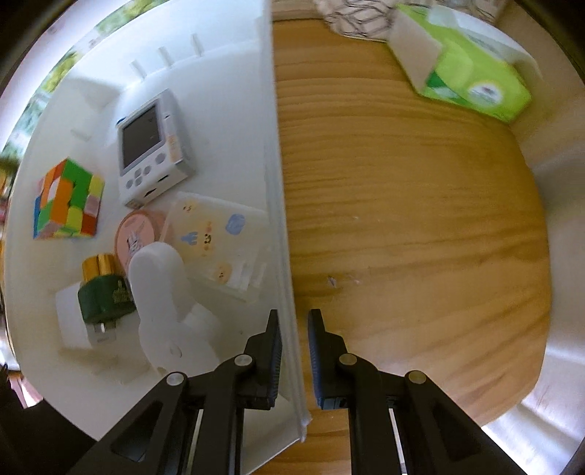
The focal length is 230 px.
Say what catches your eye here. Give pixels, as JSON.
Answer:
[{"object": "white handheld game console", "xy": [151, 145]}, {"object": "round pink case", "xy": [134, 238]}, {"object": "gold cap", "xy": [98, 266]}, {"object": "green tissue pack", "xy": [464, 69]}, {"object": "wooden table", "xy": [402, 219]}]

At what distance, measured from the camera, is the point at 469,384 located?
146mm

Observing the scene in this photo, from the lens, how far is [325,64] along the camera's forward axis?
0.170 metres

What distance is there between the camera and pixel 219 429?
4.7 cm

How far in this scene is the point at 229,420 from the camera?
5.2 cm
